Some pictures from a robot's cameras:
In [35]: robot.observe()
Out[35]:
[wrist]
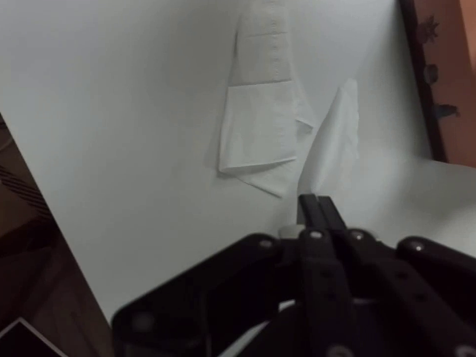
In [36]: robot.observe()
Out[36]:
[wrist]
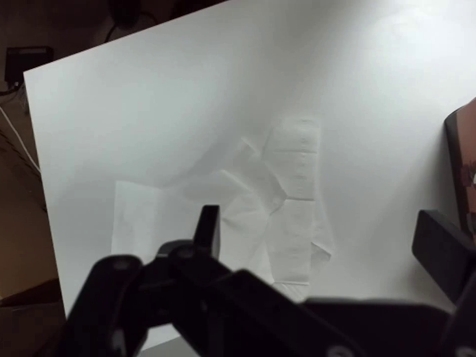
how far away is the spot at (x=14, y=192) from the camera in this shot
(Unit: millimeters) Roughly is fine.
1128

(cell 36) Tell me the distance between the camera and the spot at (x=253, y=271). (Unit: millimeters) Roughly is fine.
456

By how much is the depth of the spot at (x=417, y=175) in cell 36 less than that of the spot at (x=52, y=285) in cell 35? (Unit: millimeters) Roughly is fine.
841

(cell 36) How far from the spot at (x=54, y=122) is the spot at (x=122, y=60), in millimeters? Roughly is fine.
138

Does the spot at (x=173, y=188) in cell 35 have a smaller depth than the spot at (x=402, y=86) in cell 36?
No

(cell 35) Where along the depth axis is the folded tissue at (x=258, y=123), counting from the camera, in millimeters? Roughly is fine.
486

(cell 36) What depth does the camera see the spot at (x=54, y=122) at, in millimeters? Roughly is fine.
546

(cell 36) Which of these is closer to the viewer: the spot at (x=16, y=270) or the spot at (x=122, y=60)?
spot at (x=122, y=60)

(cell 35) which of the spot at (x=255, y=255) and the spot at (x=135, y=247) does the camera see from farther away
spot at (x=135, y=247)

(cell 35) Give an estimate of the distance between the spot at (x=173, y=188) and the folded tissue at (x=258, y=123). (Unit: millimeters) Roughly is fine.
148

